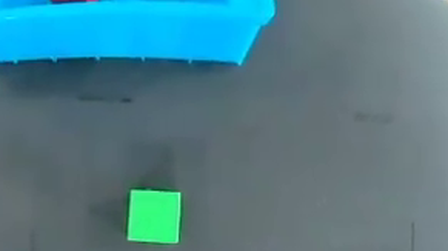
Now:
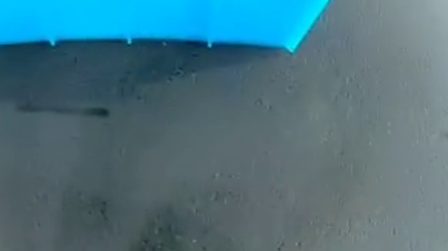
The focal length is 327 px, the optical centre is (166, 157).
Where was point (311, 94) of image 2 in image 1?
[248, 90]
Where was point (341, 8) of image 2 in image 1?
[276, 34]
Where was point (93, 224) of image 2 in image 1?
[125, 159]
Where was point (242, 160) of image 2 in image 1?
[205, 127]
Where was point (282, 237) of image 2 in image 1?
[227, 169]
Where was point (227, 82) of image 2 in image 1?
[198, 84]
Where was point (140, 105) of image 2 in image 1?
[150, 97]
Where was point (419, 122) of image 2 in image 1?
[326, 106]
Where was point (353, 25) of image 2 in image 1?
[283, 45]
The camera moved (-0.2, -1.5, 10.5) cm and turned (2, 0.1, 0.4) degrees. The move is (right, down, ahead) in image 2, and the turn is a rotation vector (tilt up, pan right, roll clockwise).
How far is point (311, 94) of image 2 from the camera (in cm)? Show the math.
Match in image 1: (248, 90)
Lens distortion: too large to triangulate
Depth ~ 12.5 cm
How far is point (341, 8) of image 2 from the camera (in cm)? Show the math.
Match in image 1: (276, 34)
Lens distortion: too large to triangulate
Depth ~ 13.7 cm
